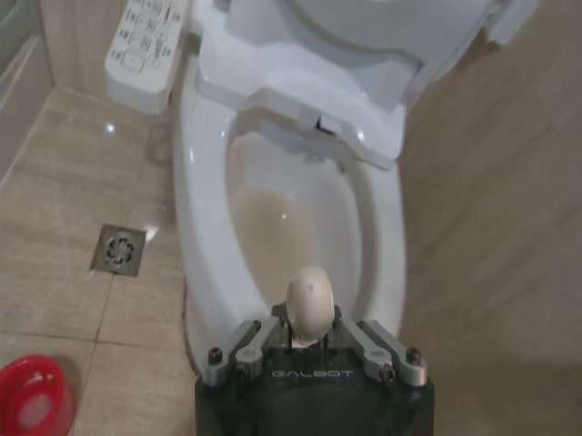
Give me the depth of pixel (329, 68). In metres, please. Answer in a sentence.
Pixel (329, 68) appears at a camera distance of 0.514 m.
Does the camera see pixel (11, 372) at a greater distance than pixel (76, 153)?
No.
Tell me the distance from the camera to pixel (441, 243). In metres, please. Answer in a sentence.
Along the camera's viewing axis, pixel (441, 243) is 0.807 m out.
For this photo, is pixel (386, 378) or pixel (493, 411) closer to the camera? Answer in a sentence.
Comparing pixel (386, 378) and pixel (493, 411), the smaller distance from the camera belongs to pixel (386, 378).
